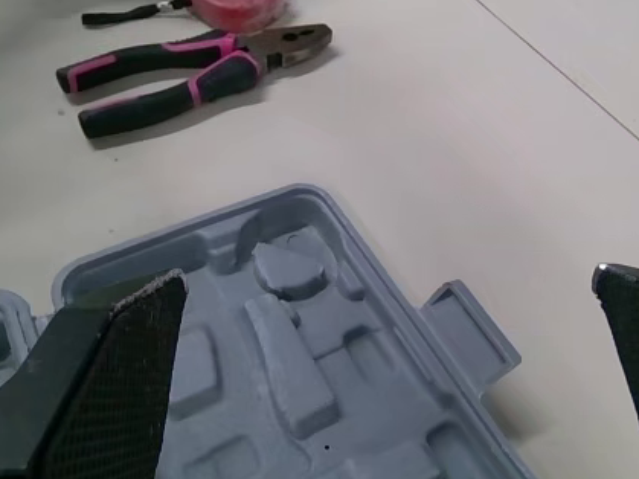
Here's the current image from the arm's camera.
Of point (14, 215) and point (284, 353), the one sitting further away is point (14, 215).
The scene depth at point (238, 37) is 35 cm.
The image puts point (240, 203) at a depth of 26 cm.
